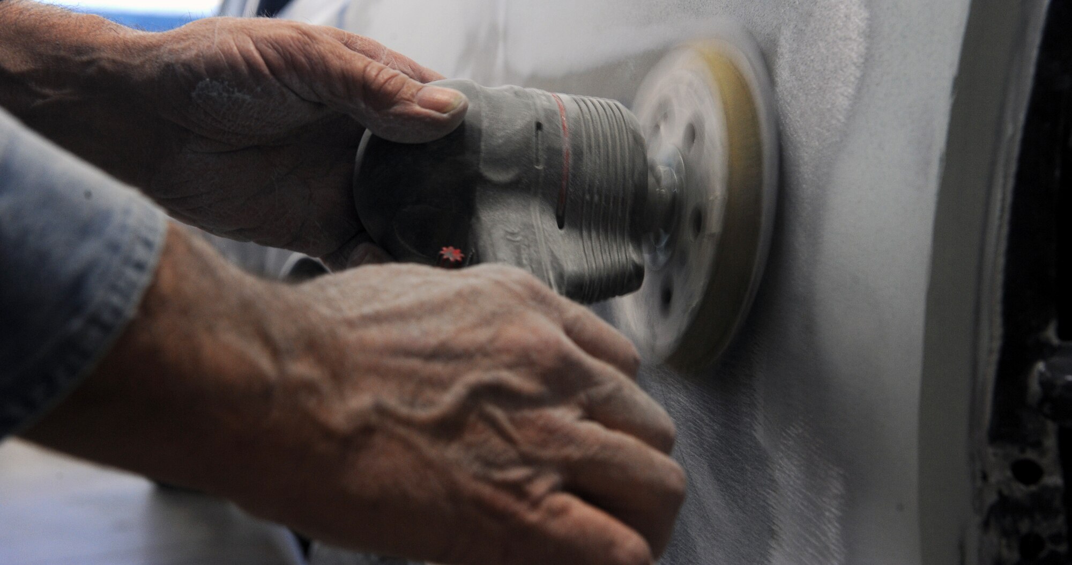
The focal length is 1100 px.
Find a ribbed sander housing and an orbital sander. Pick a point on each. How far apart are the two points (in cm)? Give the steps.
Ribbed sander housing: pixel (516, 191), depth ~ 46.4 cm
Orbital sander: pixel (601, 196), depth ~ 47.5 cm
Gap across the image ~ 3.6 cm
Depth gap = 47.5 - 46.4 = 1.1 cm
Distance = sqrt(gap across the image**2 + depth gap**2) = sqrt(3.6**2 + 1.1**2) = 3.8 cm
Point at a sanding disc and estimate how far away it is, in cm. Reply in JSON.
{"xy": [709, 200], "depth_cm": 46.7}
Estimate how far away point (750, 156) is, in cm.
45.1
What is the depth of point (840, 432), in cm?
40.0
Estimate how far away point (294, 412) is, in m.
0.331
